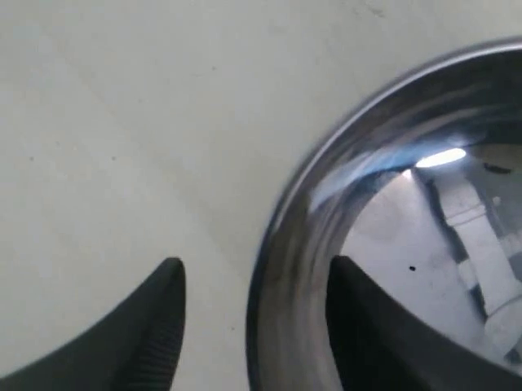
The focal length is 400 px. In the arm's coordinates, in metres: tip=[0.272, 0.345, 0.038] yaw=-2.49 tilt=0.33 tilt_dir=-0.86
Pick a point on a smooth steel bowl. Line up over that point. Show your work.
Smooth steel bowl: at (391, 244)
Where the gripper would land: (258, 258)
Error right in the image ≈ 0.050 m
Error up in the image ≈ 0.007 m
Image right, in the arm's axes = (cos(yaw), sin(yaw)) = (cos(-2.49), sin(-2.49)) = (-0.795, -0.606)
Image up, in the arm's axes = (-sin(yaw), cos(yaw)) = (0.606, -0.795)
Move = error right * image right + error up * image up = 0.050 * (-0.795, -0.606) + 0.007 * (0.606, -0.795) = (-0.036, -0.036) m
Target = tip + move = (0.272, 0.345) + (-0.036, -0.036) = (0.236, 0.309) m
Length of the move = sqrt((-0.036)^2 + (-0.036)^2) = 0.051 m
Lined up before moving (within 0.02 m)? 0.051 >= 0.02, so no
